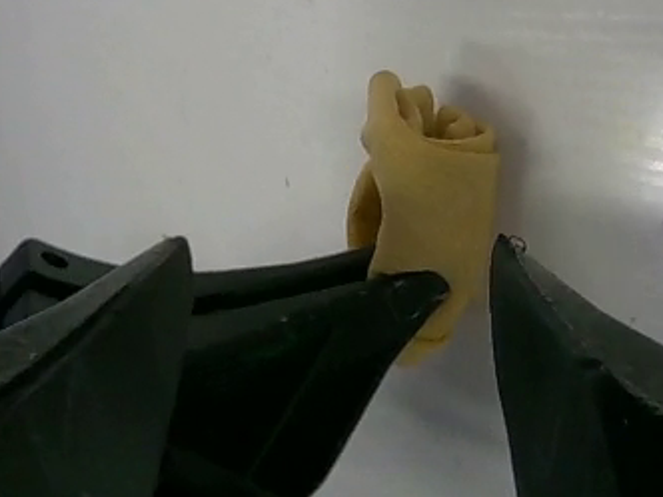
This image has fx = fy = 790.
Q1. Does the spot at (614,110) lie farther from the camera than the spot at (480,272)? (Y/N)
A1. N

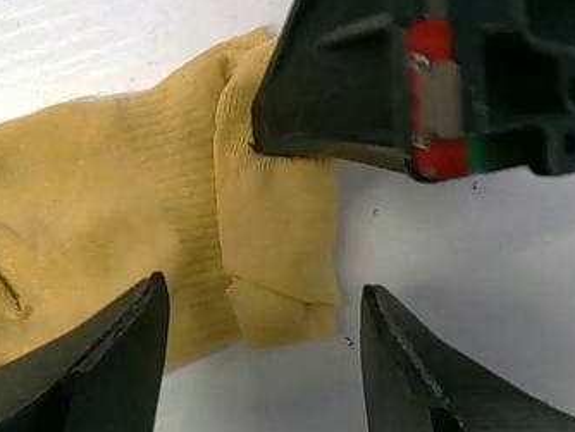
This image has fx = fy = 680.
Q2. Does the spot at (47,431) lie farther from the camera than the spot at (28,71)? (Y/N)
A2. N

